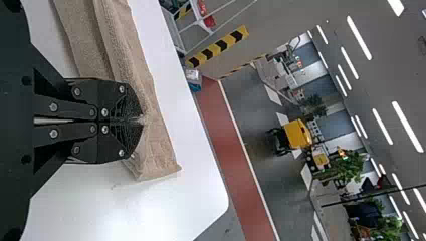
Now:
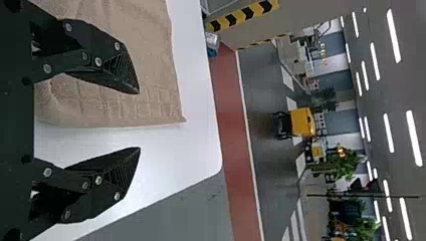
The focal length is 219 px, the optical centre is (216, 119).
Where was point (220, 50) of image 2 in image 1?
[203, 83]
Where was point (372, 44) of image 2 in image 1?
[342, 48]
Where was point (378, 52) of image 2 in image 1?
[349, 54]
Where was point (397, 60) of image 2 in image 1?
[368, 58]
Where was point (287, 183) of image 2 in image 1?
[298, 198]
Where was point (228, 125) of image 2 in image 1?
[226, 153]
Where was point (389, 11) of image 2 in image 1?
[348, 17]
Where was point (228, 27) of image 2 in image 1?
[206, 61]
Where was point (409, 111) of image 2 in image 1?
[394, 102]
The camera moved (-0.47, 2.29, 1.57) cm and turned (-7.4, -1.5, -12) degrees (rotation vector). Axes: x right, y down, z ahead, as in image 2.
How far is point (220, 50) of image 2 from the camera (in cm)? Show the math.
Match in image 1: (203, 83)
Lens distortion: small
Without the rotation = (203, 83) rotated by (7.4, 1.5, 12) degrees = (219, 52)
Shift in y = 52 - 50 = 2 px, too small to triangulate
Depth ~ 277.1 cm
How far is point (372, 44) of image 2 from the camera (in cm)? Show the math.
Match in image 1: (342, 48)
Lens distortion: small
Without the rotation = (342, 48) rotated by (7.4, 1.5, 12) degrees = (371, 45)
Shift in x = 371 - 372 = -1 px, too small to triangulate
Depth ~ 698.1 cm
